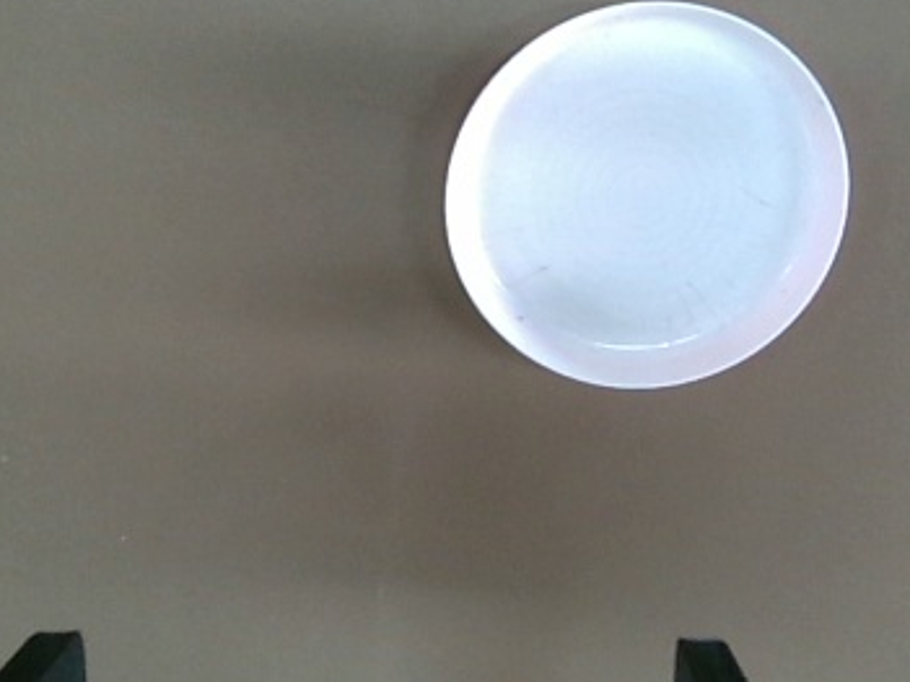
(1) Relative to the claw's center line in the wrist camera, how far up or down is the point located at 649,190 (centimeters)? Just the number. Count up as positive.
Solution: 7.4
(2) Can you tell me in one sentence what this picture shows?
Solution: A round, empty white dish sits on a plain brownish surface, with two dark gripper tips peeking in at the bottom edge.
(3) If the hand keeps moving straight where it points, how far until the fingertips are level with the point located at 649,190 (centimeters)? Just the number.
Solution: 31.6
(4) How far left/right must the TCP travel to sit in line with the point located at 649,190 (centimeters)? Just the number. Use signs: + is left.
Solution: -10.5
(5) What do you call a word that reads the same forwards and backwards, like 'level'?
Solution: A word like that is called a palindrome.
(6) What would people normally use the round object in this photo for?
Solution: Serving or holding food
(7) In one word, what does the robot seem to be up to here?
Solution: Reaching
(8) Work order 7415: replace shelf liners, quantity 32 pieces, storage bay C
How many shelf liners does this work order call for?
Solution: The work order calls for 32 pieces.
